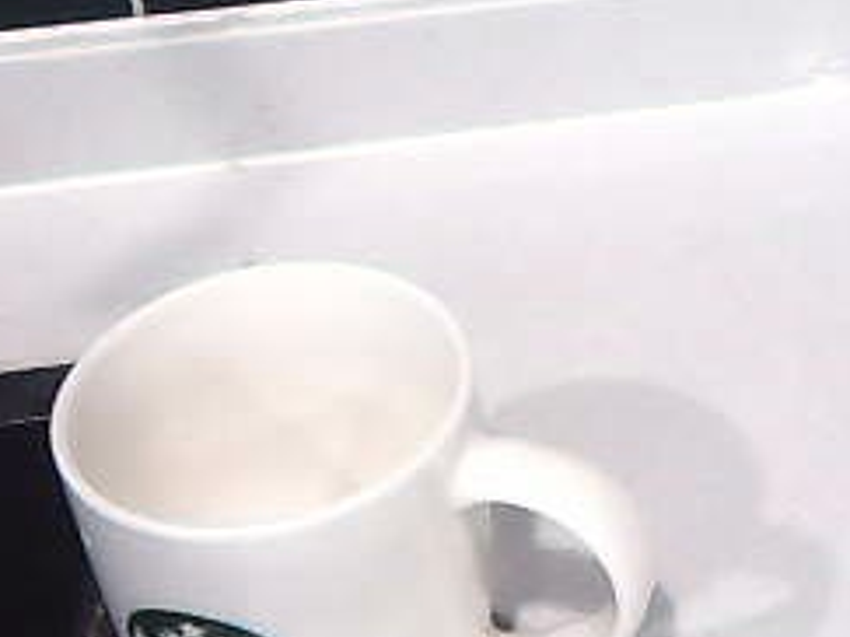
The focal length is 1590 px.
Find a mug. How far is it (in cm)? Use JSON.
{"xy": [278, 463], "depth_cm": 37.5}
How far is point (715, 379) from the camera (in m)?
0.46
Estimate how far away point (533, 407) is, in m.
0.46
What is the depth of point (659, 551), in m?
0.41
